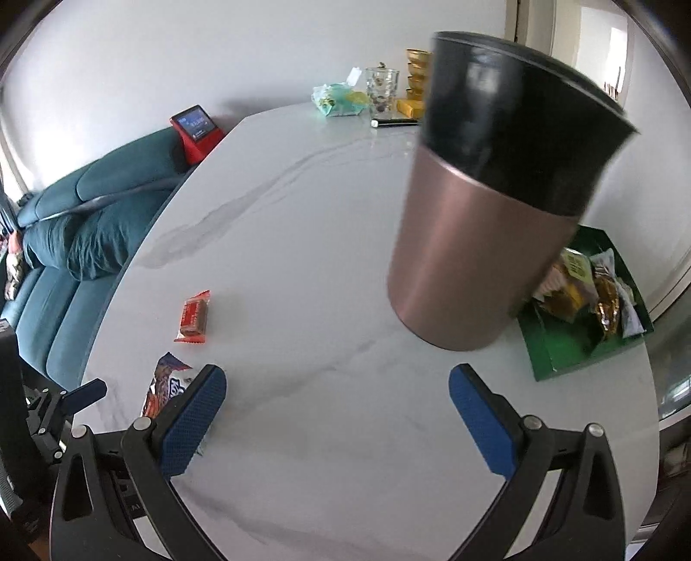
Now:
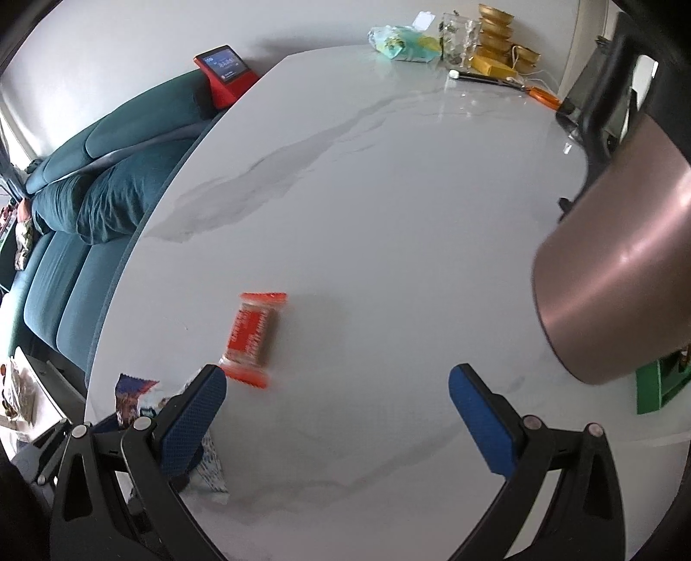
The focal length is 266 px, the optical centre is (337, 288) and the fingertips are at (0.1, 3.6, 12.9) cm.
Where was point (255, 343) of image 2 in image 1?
[195, 318]
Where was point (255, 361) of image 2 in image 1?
[196, 328]
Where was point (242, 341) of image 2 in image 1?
[188, 319]
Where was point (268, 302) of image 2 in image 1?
[200, 297]
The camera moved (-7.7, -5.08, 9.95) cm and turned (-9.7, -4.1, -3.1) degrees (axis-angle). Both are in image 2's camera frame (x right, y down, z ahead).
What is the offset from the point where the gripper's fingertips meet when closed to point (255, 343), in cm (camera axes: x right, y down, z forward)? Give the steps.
In image 1: (195, 318)
Lens distortion: large, but it has little effect on this depth
Without the rotation = (195, 318) rotated by (9.7, 4.1, 3.1) degrees = (219, 266)
Disparity in y = 266 - 343 = -77 px
Pixels from centre = 266 - 288 = -22 px
Depth = (focal length · move down - pixels from centre · move ahead) / disparity = (266 · (-5.08) - (-22) · 9.95) / (-77) = (-1351.28 - (-218.9)) / (-77) = -1132.38 / (-77) = 14.7 cm
Right of the camera ≈ -4.7 cm
Down from the camera ≈ 3.2 cm
From the fingertips = (right, down, depth) - fingertips = (-4.7, 3.2, 14.7) - (0.1, 3.6, 12.9) = (-4.8, -0.4, 1.8) cm
Would the fingertips close on that exact spot? no
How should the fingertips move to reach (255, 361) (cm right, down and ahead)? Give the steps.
In image 1: (196, 328)
Lens distortion: large, but it has little effect on this depth
Without the rotation = (196, 328) rotated by (9.7, 4.1, 3.1) degrees = (220, 275)
Disparity in y = 275 - 361 = -86 px
Pixels from centre = 275 - 288 = -13 px
Depth = (focal length · move down - pixels from centre · move ahead) / disparity = (266 · (-5.08) - (-13) · 9.95) / (-86) = (-1351.28 - (-129.35)) / (-86) = -1221.93 / (-86) = 14.2 cm
Right of the camera ≈ -4.7 cm
Down from the camera ≈ 4.1 cm
From the fingertips = (right, down, depth) - fingertips = (-4.7, 4.1, 14.2) - (0.1, 3.6, 12.9) = (-4.8, 0.5, 1.3) cm
Would the fingertips close on that exact spot? maybe
